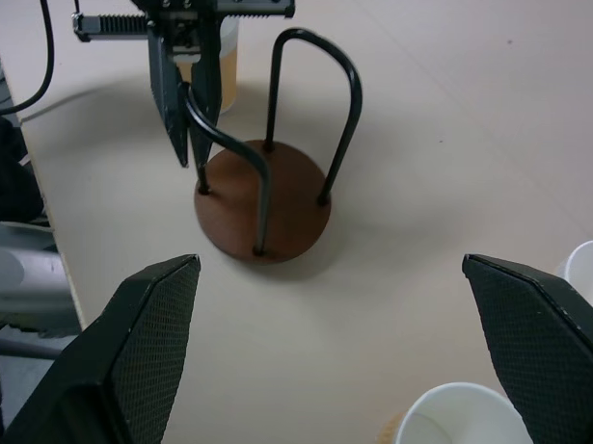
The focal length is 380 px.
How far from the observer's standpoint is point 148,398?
0.07 meters

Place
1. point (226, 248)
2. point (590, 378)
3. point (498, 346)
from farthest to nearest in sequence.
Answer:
point (226, 248) > point (498, 346) > point (590, 378)

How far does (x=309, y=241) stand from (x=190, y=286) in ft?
0.66

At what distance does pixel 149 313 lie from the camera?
0.07 metres

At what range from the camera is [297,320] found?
27.6cm

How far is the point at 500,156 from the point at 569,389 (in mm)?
348

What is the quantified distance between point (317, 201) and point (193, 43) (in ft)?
0.50

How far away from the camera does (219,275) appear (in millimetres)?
286

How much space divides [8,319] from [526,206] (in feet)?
1.85

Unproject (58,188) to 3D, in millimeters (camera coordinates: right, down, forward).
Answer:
(-199, -28, 313)

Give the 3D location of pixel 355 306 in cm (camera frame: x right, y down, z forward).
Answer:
(4.4, 6.3, 28.4)

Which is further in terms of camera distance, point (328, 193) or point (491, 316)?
point (328, 193)

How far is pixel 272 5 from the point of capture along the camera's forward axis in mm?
194

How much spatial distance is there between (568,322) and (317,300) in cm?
22.2

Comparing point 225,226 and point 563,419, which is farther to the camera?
point 225,226

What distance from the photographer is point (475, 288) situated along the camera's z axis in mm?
99

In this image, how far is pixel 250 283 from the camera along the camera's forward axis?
0.934ft

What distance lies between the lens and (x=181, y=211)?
307 millimetres

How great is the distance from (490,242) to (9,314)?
0.51 m

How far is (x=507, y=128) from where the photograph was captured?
38.3 centimetres

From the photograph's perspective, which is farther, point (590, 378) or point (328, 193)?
point (328, 193)

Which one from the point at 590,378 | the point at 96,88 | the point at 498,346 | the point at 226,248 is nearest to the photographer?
the point at 590,378

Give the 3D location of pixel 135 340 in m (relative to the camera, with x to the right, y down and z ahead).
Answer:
(-0.028, 0.020, 0.065)
